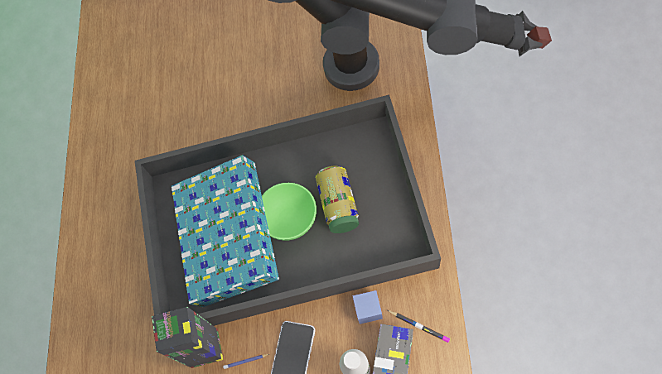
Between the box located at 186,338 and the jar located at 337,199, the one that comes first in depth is the box.
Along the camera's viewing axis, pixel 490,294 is 7 ft out.
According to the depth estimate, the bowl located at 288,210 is 5 ft from the camera.
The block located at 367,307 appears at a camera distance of 4 ft.
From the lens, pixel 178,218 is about 5 ft away.
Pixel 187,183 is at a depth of 5 ft.
